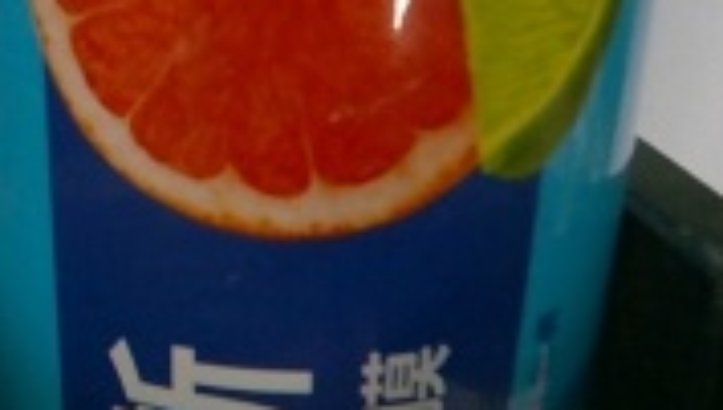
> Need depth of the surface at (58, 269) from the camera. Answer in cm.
6.2cm
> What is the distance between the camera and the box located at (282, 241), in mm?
59mm
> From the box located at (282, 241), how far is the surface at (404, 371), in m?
0.014m
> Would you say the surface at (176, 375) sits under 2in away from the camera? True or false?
False
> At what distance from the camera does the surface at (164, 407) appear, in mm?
64mm
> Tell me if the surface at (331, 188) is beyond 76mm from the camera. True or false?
False
